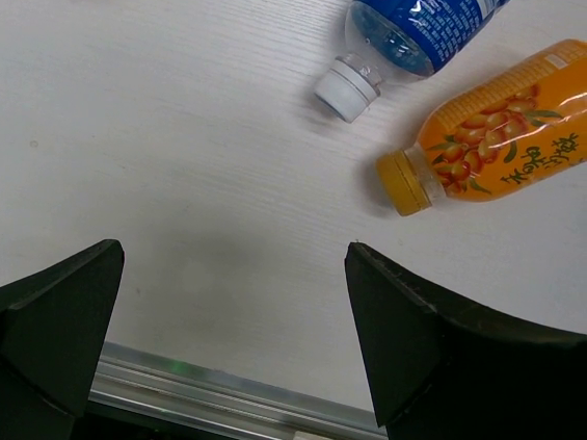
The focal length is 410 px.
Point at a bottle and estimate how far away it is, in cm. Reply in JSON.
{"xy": [511, 132], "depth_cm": 19.9}
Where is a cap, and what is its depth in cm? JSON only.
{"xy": [348, 92], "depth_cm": 21.4}
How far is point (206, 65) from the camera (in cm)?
25.4
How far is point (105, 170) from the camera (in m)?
0.27
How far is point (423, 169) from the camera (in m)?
0.23
